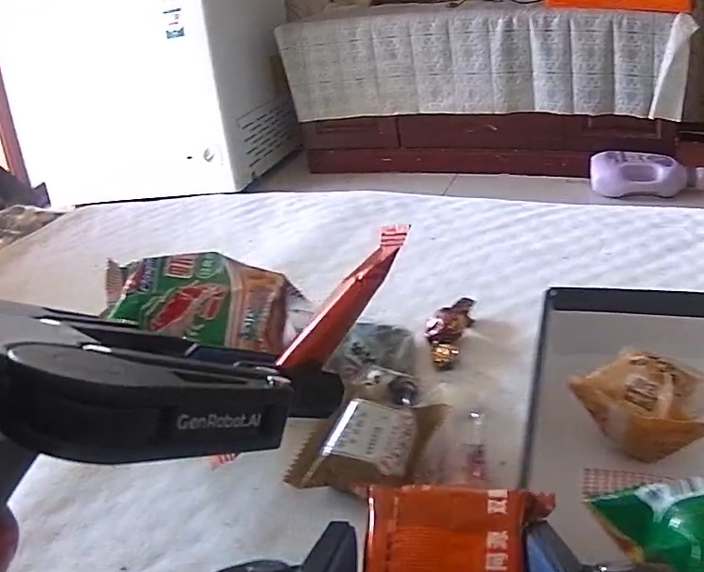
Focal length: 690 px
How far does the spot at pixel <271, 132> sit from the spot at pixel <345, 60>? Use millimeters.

~391 mm

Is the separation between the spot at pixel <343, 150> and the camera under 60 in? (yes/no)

No

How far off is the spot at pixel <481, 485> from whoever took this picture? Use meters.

~0.300 m

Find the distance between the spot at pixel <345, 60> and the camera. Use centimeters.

~204.7 cm

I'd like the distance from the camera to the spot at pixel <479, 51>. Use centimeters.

~188.0 cm

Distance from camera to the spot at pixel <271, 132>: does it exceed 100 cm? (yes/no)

Yes

